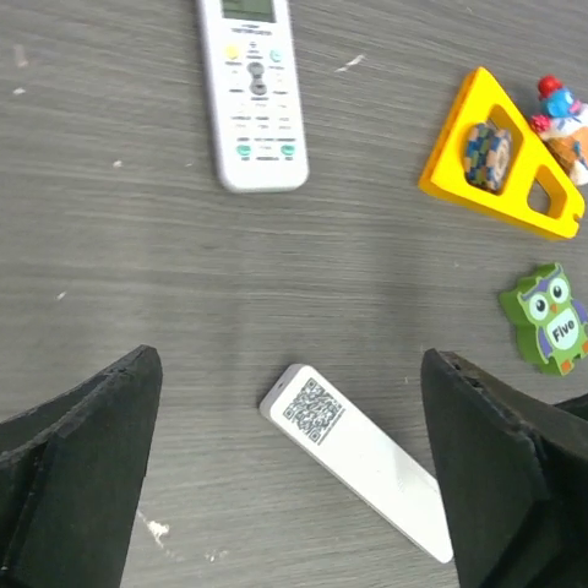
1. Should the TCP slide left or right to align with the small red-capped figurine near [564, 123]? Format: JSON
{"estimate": "right"}
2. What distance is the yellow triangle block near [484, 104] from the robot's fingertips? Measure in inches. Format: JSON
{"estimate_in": 10.9}
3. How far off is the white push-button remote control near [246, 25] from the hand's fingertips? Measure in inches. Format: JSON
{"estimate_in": 8.4}
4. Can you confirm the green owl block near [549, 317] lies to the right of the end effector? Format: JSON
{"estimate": true}
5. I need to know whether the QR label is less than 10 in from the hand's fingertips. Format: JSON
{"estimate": true}
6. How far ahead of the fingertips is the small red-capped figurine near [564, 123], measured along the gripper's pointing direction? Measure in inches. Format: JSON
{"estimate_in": 9.4}
